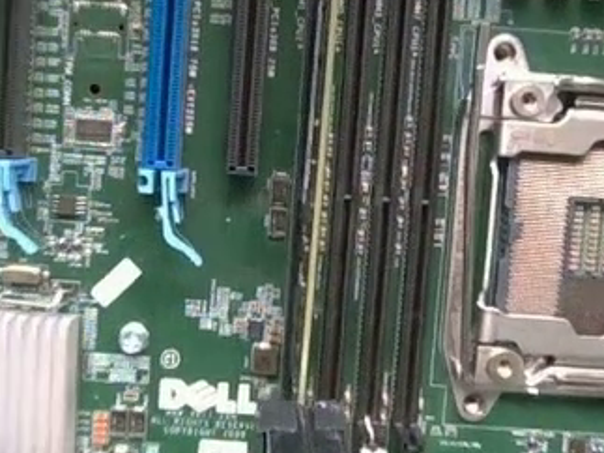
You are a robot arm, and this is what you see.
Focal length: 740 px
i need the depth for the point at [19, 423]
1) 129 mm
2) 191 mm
2
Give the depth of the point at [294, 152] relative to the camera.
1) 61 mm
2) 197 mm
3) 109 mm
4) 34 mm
2
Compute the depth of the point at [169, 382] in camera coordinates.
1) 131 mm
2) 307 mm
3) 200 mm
3
